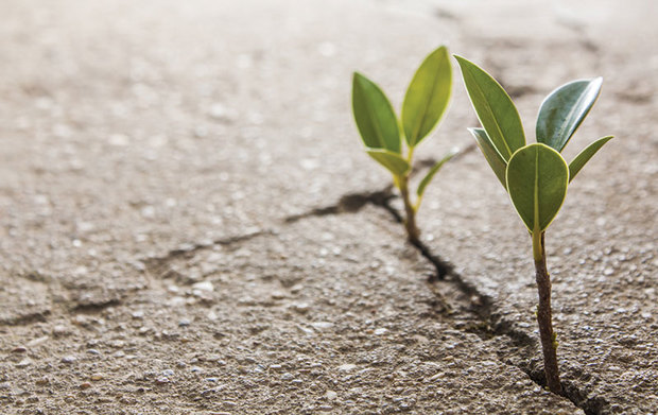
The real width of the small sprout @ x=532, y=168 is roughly four centimetres.
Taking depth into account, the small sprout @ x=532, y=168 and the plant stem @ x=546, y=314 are six centimetres apart.
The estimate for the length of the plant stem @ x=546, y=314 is six centimetres.
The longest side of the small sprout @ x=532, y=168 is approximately twelve centimetres.
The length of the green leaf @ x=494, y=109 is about four centimetres.
